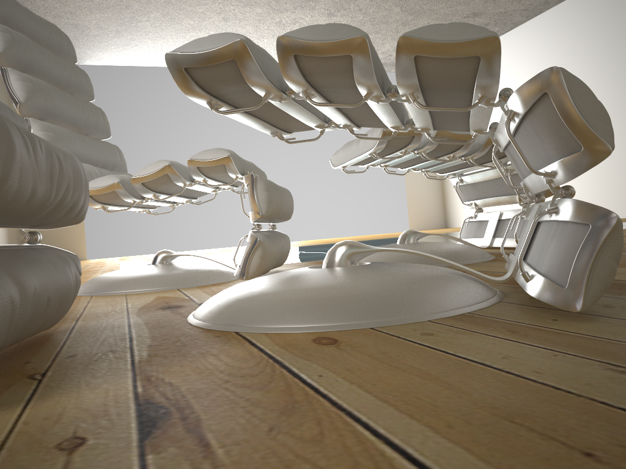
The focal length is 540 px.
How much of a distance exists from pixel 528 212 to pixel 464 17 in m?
5.89

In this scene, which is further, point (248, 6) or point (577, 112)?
point (248, 6)

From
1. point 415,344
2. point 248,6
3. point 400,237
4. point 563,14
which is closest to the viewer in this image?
point 415,344

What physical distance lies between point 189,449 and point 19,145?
1.29 ft

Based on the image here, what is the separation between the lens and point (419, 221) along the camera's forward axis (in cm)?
832

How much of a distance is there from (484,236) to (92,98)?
1.54 m

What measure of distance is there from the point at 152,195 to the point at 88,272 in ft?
5.68

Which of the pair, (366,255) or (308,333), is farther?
(366,255)

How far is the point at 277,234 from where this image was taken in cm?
183

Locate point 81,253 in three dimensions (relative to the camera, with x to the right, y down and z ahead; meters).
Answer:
(-2.86, 0.44, 6.69)

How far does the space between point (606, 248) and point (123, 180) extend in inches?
50.1

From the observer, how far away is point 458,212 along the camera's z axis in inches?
321

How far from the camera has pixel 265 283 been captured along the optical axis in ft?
2.91

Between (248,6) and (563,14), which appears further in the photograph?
(563,14)

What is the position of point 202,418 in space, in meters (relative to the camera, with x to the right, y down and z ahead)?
(-0.08, 0.15, 0.40)

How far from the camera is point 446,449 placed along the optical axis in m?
0.31

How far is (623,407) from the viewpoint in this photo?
14.0 inches

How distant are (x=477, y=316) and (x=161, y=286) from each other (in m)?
1.03

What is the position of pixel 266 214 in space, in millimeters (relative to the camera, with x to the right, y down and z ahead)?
(-126, -12, 1479)

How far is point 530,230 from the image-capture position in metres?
0.73

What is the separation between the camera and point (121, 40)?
20.1ft

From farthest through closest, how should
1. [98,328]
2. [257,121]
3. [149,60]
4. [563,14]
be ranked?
[149,60] > [563,14] > [257,121] > [98,328]

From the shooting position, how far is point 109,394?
49 centimetres
